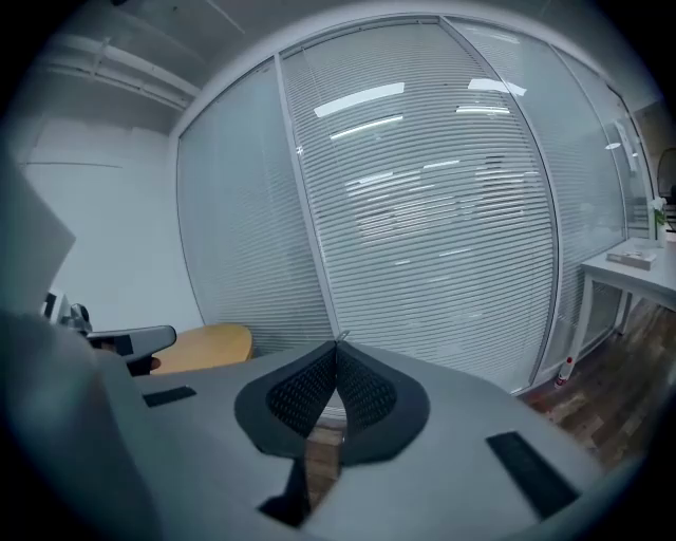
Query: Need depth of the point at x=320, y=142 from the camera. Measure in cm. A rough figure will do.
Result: 54 cm
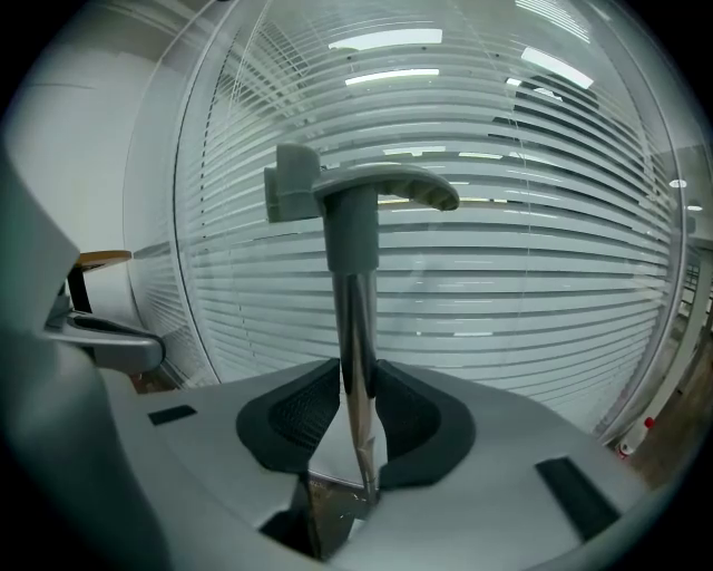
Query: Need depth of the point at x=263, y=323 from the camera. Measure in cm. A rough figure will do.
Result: 24 cm
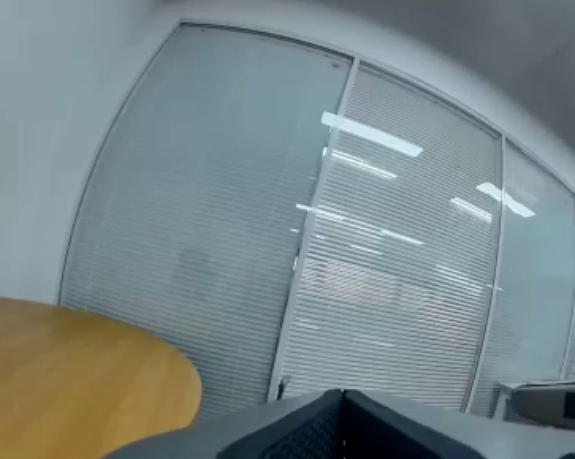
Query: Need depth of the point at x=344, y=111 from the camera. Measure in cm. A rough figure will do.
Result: 112 cm
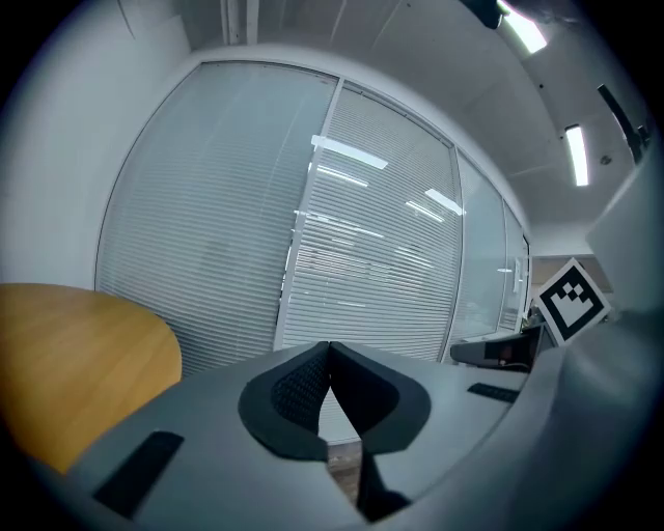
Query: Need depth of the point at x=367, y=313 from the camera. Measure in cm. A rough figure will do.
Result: 68 cm
